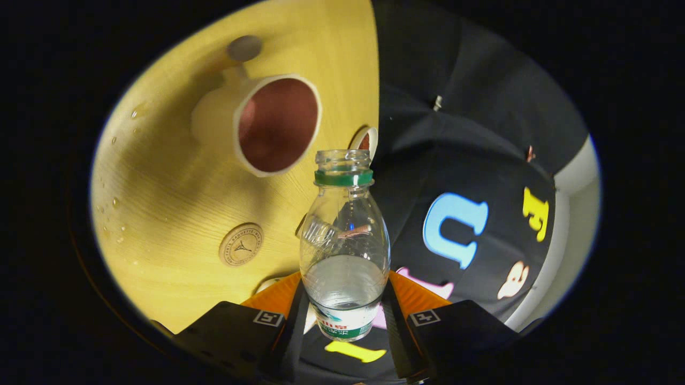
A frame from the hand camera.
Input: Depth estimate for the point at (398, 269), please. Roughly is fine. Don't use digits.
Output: Fifty-seven centimetres.
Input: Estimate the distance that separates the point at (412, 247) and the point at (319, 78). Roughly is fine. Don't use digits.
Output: Sixty-five centimetres.
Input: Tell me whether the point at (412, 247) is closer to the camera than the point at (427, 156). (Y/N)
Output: Y.
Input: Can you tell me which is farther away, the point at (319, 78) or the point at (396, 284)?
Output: The point at (319, 78).
